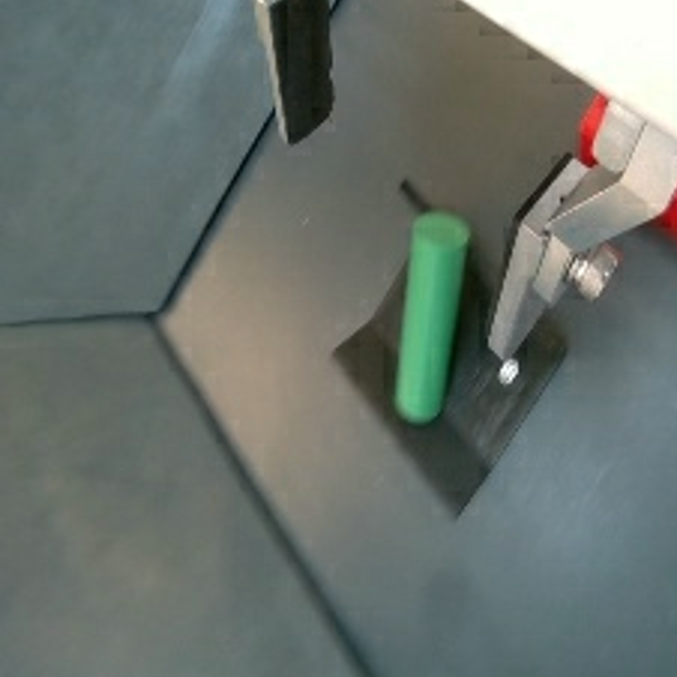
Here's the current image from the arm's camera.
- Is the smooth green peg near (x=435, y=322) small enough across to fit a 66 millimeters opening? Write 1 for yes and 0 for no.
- 1
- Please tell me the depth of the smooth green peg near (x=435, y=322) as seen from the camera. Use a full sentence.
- In camera coordinates, the smooth green peg near (x=435, y=322) has a depth of 279 millimeters.
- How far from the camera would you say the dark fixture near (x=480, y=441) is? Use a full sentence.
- The camera is separated from the dark fixture near (x=480, y=441) by 320 millimeters.
